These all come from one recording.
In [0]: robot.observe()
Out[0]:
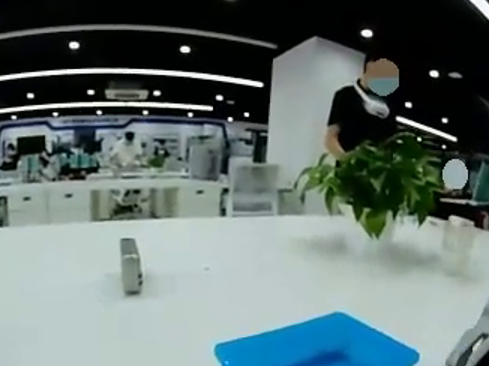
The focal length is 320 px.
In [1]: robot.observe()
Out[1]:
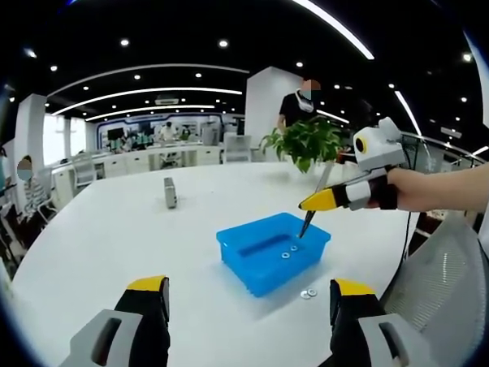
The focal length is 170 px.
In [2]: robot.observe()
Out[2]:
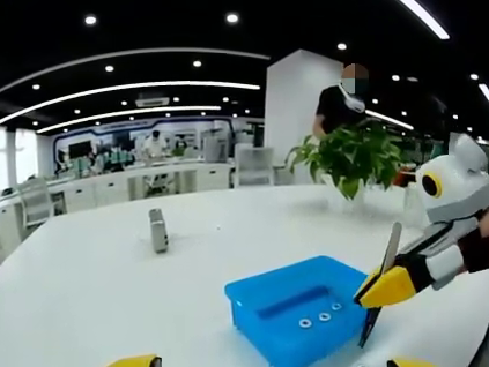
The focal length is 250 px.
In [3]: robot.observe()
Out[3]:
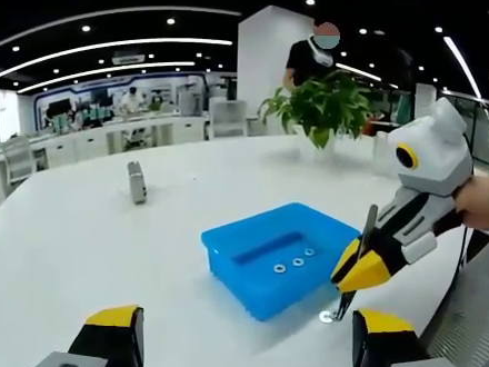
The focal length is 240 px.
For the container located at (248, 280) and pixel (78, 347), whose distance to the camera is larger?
The container located at (248, 280).
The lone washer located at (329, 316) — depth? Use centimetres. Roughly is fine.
21 centimeters.
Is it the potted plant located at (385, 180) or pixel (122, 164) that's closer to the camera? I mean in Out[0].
The potted plant located at (385, 180).
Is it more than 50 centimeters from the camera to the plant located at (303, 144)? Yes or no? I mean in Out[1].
Yes.
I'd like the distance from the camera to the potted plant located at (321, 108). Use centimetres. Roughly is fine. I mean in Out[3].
65 centimeters.
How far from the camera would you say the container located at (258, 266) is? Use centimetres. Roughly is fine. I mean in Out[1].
26 centimeters.
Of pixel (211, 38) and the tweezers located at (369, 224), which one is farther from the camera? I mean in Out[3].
Pixel (211, 38).
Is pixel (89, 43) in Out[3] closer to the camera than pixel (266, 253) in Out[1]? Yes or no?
No.
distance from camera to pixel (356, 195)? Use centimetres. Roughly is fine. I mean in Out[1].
18 centimeters.
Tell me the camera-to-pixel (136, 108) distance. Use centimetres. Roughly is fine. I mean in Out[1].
414 centimeters.
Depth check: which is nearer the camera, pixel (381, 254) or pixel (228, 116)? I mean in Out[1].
Pixel (381, 254).
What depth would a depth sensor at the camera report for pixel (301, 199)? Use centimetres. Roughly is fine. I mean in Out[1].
58 centimeters.
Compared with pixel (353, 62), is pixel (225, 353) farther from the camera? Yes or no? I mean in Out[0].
No.
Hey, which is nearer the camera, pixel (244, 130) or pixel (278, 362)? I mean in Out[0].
Pixel (278, 362).
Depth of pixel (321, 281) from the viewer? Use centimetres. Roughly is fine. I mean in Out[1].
22 centimeters.
